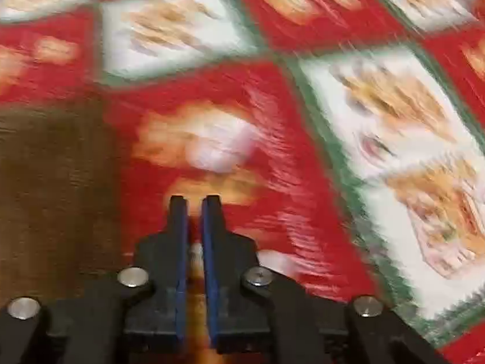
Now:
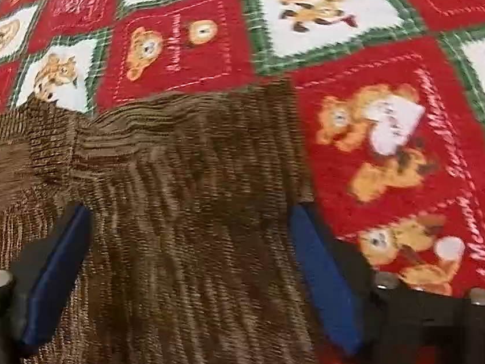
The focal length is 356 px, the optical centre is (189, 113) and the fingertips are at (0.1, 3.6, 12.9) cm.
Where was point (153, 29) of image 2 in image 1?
[11, 44]
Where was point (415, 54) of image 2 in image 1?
[251, 74]
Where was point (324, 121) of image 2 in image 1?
[142, 136]
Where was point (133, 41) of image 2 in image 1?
out of view
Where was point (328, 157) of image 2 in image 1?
[143, 170]
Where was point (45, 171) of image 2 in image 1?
out of view
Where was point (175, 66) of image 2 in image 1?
[23, 79]
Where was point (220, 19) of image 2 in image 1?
[72, 38]
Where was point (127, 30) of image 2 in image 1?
out of view
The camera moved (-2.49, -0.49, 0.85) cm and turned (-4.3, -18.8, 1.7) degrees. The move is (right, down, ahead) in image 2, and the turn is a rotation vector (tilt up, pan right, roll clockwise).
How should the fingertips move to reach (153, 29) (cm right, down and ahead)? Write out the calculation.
Match in image 1: (11, 44)
Lens distortion: too large to triangulate
Depth by eye ≈ 23.7 cm
Right of the camera ≈ -2.5 cm
Down from the camera ≈ -5.8 cm
From the fingertips = (right, down, depth) - fingertips = (-2.5, -5.8, 23.7) - (0.1, 3.6, 12.9) = (-2.6, -9.4, 10.8) cm
If I closed now, would that point be between the fingertips? no
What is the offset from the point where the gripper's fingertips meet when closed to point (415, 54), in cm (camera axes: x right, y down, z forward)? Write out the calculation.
Match in image 1: (251, 74)
Lens distortion: too large to triangulate
Depth by eye ≈ 14.6 cm
Right of the camera ≈ 11.0 cm
Down from the camera ≈ -2.9 cm
From the fingertips = (right, down, depth) - fingertips = (11.0, -2.9, 14.6) - (0.1, 3.6, 12.9) = (10.9, -6.5, 1.7) cm
If I closed now, would that point be between the fingertips? no
